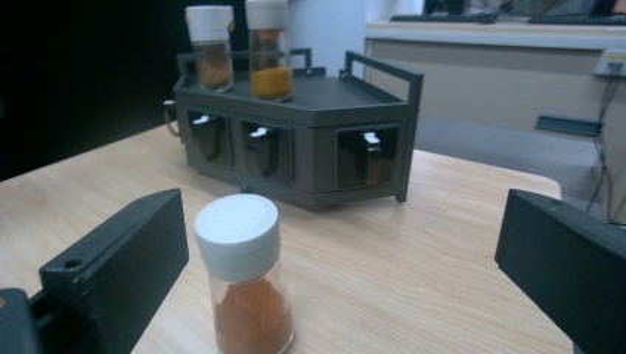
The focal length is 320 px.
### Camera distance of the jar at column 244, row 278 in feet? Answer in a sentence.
The jar at column 244, row 278 is at a depth of 0.8 feet.

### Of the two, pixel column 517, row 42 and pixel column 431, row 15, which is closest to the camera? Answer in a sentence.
Of pixel column 517, row 42 and pixel column 431, row 15, the camera is closer to pixel column 517, row 42.

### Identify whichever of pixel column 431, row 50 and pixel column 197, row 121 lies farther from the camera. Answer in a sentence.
Seen from the camera, of pixel column 431, row 50 and pixel column 197, row 121 the further one is pixel column 431, row 50.

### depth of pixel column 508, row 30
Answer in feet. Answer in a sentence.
Pixel column 508, row 30 lies at roughly 4.6 feet from the camera.

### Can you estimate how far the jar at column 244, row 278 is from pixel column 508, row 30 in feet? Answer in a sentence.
distance from pixel column 508, row 30 to the jar at column 244, row 278 is roughly 5.4 feet

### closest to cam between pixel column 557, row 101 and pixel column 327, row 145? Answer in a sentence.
Of pixel column 557, row 101 and pixel column 327, row 145, nearest the camera position is pixel column 327, row 145.

